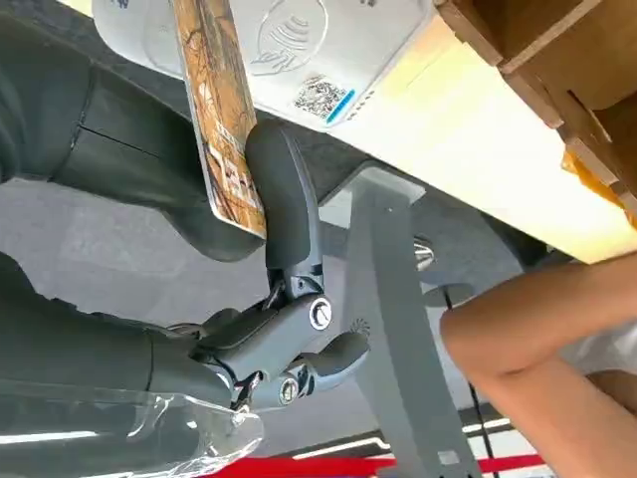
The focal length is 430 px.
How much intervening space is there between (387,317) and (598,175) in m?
1.150

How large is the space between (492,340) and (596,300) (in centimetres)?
10.7

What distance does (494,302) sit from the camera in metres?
0.507

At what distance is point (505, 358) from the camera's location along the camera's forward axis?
49.5 cm

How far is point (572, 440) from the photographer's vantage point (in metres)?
0.501

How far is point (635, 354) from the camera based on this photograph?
0.554 metres

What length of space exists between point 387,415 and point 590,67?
1.097m

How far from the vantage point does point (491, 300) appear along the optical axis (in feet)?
1.677

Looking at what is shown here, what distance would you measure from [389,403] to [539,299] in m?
0.749

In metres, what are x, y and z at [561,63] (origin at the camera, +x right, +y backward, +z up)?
(0.083, -0.156, 0.060)

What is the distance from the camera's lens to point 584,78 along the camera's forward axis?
0.160 meters

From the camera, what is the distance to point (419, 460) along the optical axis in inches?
39.98

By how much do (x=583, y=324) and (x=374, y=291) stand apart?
833 millimetres

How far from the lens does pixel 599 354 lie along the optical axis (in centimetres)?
58.9

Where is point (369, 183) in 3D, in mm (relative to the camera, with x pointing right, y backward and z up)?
(171, -1495, 188)

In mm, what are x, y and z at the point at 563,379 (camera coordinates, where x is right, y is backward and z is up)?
(276, -510, -160)

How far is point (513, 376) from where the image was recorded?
0.508m

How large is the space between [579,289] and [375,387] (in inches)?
31.88
